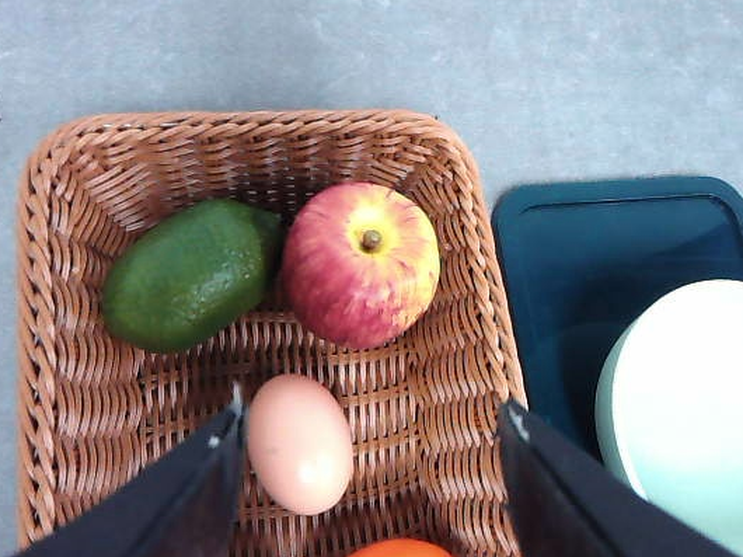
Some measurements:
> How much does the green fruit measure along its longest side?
0.086m
